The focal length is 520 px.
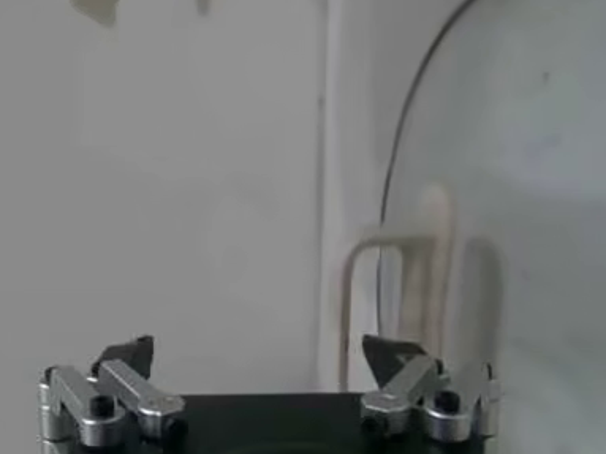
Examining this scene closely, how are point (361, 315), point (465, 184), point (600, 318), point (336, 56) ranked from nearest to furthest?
point (600, 318), point (465, 184), point (361, 315), point (336, 56)

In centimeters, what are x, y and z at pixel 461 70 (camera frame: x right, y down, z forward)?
(7.4, -7.4, 25.8)

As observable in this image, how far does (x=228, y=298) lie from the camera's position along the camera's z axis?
62.0 centimetres

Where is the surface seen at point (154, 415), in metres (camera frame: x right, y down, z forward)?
(-0.044, 0.056, 0.150)

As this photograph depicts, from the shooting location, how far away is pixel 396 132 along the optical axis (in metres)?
0.361

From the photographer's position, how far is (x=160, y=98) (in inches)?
22.32

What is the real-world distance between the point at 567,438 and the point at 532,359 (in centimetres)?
3.0

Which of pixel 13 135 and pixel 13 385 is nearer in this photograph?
pixel 13 135

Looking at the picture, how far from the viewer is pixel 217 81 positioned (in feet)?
1.881

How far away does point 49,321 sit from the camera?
0.594 metres

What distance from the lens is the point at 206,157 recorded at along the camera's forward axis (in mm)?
586

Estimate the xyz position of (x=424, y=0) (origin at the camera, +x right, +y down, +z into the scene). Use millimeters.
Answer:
(68, -129, 307)

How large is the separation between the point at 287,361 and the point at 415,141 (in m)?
0.401

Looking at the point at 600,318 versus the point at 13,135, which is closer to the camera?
the point at 600,318

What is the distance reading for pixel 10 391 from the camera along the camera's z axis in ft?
1.974

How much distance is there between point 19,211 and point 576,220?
0.565 meters

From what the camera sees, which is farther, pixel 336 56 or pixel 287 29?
pixel 287 29

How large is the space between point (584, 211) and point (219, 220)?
46.1 centimetres

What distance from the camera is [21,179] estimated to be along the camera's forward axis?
558 millimetres

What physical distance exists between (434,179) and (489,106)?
64 millimetres

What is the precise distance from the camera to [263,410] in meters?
0.169

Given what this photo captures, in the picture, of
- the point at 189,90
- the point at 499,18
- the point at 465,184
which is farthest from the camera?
the point at 189,90

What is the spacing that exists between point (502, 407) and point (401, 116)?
178mm
